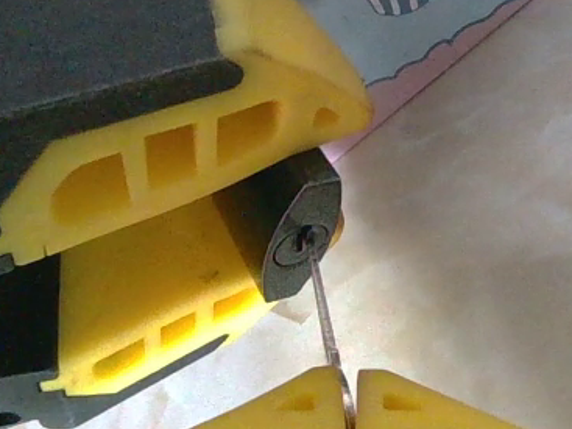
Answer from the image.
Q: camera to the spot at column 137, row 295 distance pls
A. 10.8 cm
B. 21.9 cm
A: A. 10.8 cm
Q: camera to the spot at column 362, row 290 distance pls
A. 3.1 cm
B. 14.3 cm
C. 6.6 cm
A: B. 14.3 cm
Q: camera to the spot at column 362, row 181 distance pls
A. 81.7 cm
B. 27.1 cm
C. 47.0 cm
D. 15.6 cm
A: D. 15.6 cm
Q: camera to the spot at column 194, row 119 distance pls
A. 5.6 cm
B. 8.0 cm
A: B. 8.0 cm
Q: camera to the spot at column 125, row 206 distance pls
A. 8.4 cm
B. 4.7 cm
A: A. 8.4 cm
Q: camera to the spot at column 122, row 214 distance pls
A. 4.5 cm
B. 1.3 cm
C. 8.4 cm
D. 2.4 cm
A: C. 8.4 cm
